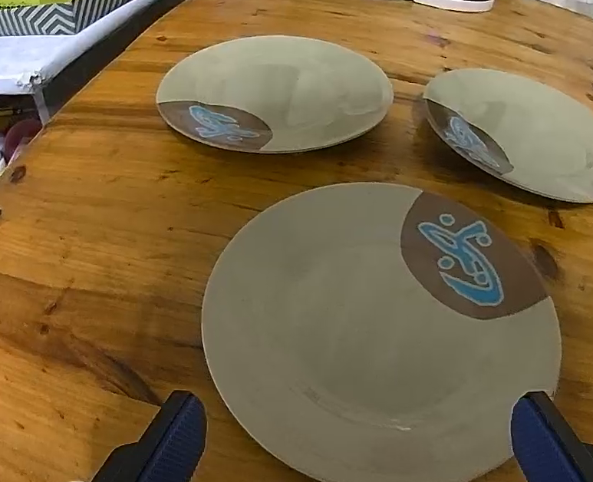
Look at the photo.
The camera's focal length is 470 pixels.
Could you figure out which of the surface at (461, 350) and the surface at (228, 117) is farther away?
The surface at (228, 117)
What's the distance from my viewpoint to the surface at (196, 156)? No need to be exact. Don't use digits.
Eleven inches
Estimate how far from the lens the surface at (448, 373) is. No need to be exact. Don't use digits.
Seven inches
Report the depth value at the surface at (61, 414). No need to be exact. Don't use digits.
Seven inches
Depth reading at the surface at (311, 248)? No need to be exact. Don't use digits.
Eight inches
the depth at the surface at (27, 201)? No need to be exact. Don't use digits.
Ten inches
